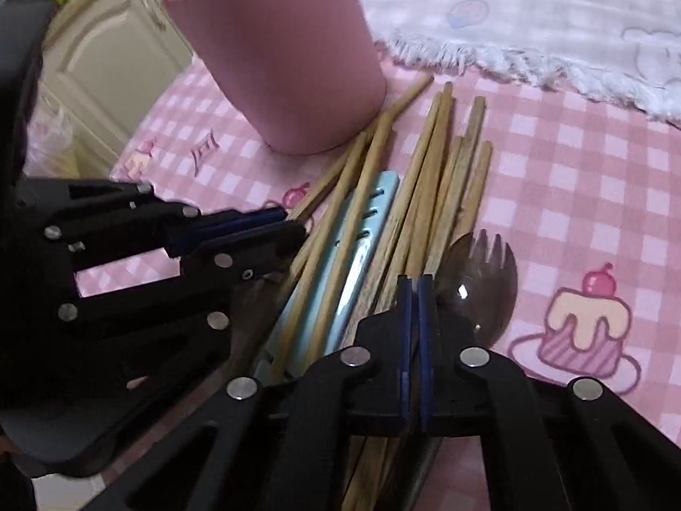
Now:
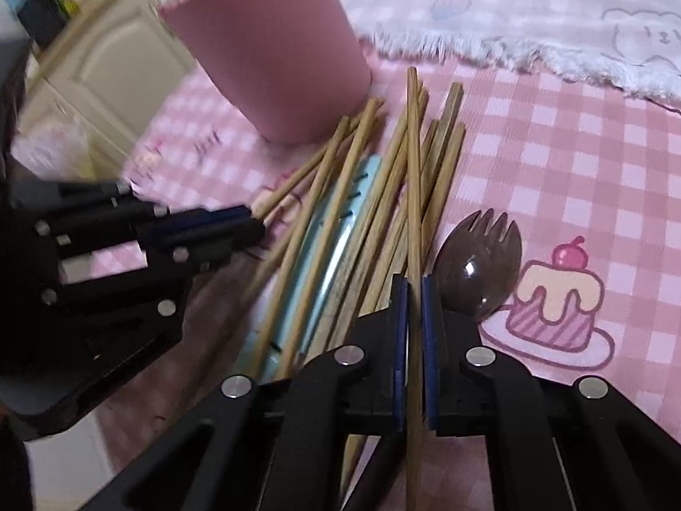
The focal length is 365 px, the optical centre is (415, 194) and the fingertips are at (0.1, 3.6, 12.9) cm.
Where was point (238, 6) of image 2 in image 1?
[250, 0]
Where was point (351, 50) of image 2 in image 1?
[368, 55]
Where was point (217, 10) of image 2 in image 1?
[226, 4]
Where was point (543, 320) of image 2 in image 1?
[574, 348]
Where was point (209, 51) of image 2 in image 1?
[214, 47]
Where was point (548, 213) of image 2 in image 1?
[577, 238]
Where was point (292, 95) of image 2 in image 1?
[303, 100]
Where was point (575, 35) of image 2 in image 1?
[598, 53]
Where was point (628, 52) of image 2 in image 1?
[650, 73]
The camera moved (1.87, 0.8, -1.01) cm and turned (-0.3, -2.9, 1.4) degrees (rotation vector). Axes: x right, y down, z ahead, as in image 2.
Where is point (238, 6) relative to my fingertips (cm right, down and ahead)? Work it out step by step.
Match in image 1: (250, 0)
Lens distortion: too large to triangulate
Depth by eye ≈ 12.0 cm
Right of the camera ≈ -7.1 cm
Down from the camera ≈ -7.6 cm
Offset = (right, down, depth) − fingertips = (-7.1, -7.6, 12.0) − (0.1, 3.6, 12.9) = (-7.2, -11.2, -0.9) cm
Is that point where the fingertips would close? no
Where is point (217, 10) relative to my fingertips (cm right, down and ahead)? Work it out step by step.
Match in image 1: (226, 4)
Lens distortion: too large to triangulate
Depth by eye ≈ 11.8 cm
Right of the camera ≈ -8.0 cm
Down from the camera ≈ -7.5 cm
Offset = (right, down, depth) − fingertips = (-8.0, -7.5, 11.8) − (0.1, 3.6, 12.9) = (-8.1, -11.1, -1.1) cm
Is that point where the fingertips would close? no
